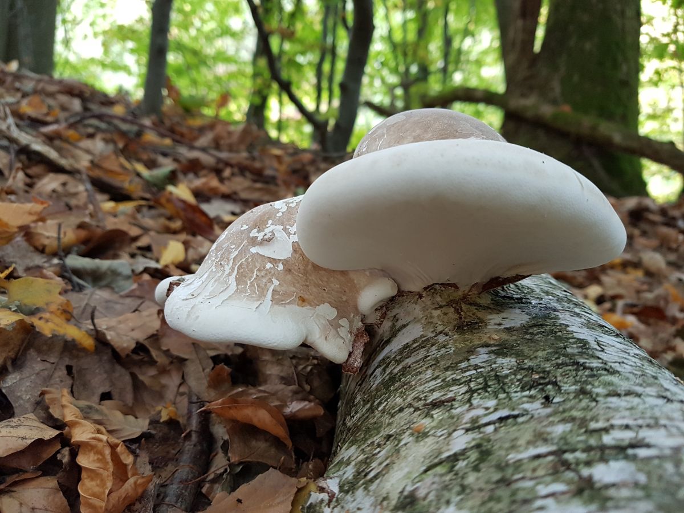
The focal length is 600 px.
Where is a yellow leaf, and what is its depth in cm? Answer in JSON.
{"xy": [61, 329], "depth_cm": 35.8}
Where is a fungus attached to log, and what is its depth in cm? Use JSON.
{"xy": [395, 235], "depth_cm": 26.3}
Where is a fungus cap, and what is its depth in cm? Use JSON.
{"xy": [458, 215], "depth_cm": 24.0}
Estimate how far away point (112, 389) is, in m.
0.360
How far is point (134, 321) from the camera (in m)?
0.397
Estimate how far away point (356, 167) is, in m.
0.232
